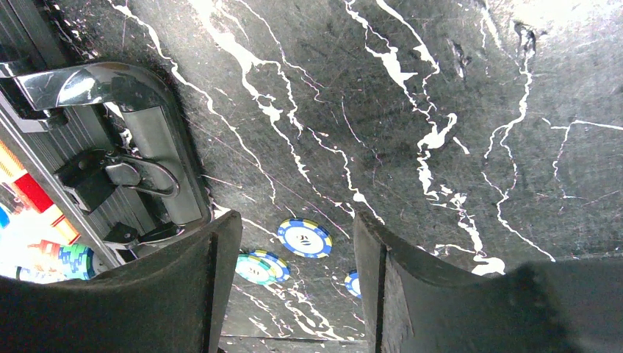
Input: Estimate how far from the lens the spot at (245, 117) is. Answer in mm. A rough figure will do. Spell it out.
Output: one hundred seventy-two millimetres
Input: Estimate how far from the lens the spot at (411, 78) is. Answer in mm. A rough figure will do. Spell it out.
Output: one hundred thirty-three millimetres
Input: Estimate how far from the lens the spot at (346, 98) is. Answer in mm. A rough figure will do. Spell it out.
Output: one hundred forty-eight millimetres
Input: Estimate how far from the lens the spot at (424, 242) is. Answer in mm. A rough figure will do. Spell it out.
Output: one hundred ninety-five millimetres
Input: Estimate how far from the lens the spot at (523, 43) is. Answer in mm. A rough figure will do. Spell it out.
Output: one hundred thirteen millimetres
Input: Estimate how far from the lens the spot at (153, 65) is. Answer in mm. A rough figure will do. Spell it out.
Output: one hundred sixty-seven millimetres
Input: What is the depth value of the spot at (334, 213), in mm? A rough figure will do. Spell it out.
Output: two hundred two millimetres
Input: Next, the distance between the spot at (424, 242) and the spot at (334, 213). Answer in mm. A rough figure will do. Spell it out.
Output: fifty-eight millimetres
